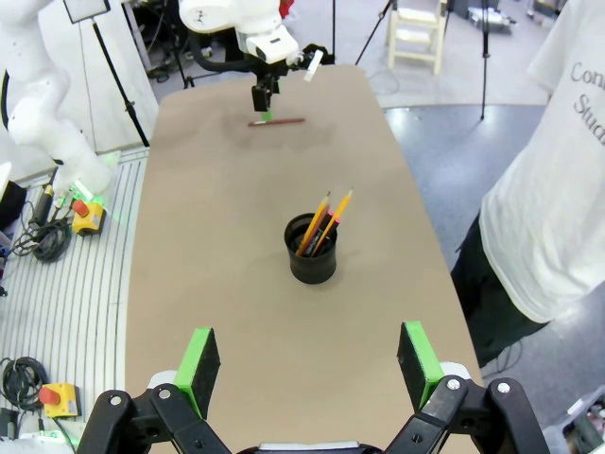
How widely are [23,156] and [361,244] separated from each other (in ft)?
8.07

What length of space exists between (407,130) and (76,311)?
2.08 metres

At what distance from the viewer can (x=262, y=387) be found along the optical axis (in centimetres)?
50.2

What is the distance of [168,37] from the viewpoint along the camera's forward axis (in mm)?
2893

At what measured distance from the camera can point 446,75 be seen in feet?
8.14

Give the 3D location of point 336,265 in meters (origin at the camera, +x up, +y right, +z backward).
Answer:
(-0.054, 0.060, -0.608)

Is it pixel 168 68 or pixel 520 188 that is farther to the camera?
pixel 168 68

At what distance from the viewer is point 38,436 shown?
468mm

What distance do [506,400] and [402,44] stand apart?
3.26m

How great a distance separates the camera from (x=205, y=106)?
882 millimetres

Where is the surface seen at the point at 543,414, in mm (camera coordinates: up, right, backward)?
(-825, 1105, -1132)

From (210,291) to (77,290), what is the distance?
459 millimetres

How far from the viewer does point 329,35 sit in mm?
2931

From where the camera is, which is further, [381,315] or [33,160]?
[33,160]

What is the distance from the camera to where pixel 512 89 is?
237.7cm

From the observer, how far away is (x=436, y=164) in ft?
6.42

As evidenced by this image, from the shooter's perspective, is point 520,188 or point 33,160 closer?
point 520,188
